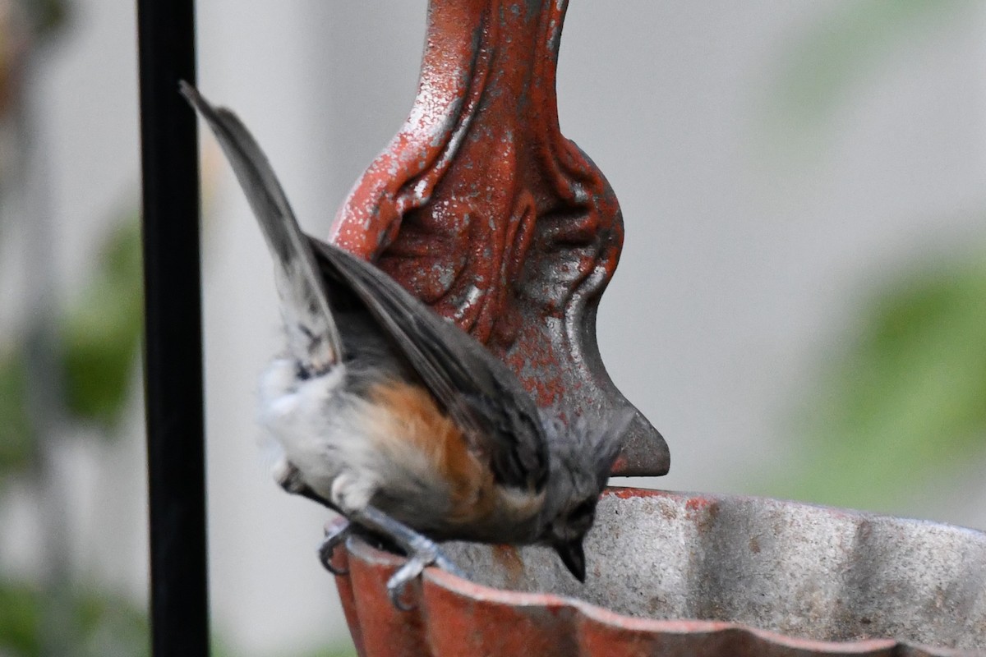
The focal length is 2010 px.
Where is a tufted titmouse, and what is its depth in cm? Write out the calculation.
Pixel: (406, 406)
Opposite edges: (181, 83), (580, 579)
Size in the image = sqrt((580 - 181)^2 + (579 - 83)^2) = 637 px
Real size: about 13.5 cm
Distance from the camera = focal length * real size / size in the image = 2010 * 13.5 / 637 = 42.6 cm
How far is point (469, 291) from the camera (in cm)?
45.5
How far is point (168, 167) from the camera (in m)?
0.354
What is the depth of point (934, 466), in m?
0.329
